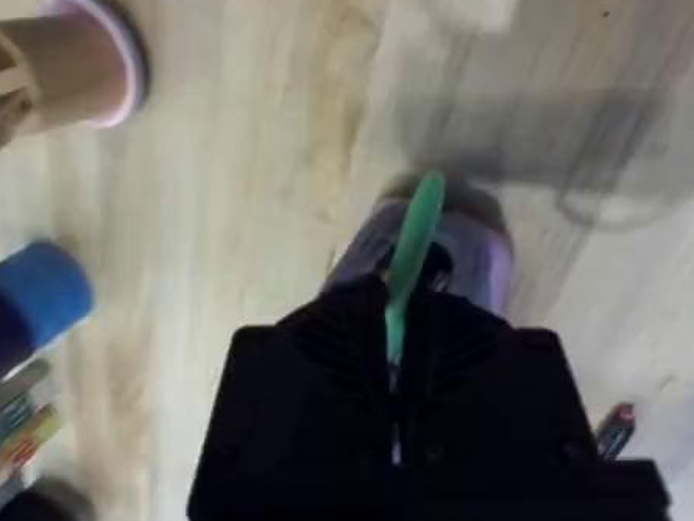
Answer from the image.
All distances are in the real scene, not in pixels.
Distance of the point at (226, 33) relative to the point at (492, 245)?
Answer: 18.7 cm
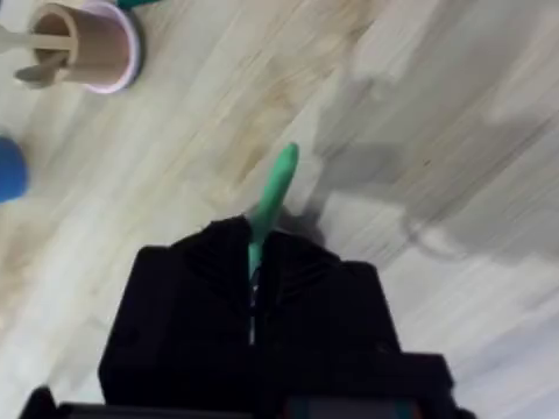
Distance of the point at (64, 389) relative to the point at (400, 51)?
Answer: 59.6 cm
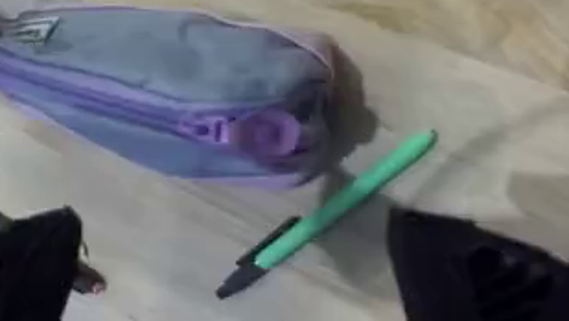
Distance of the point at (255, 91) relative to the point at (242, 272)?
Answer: 12.5 cm
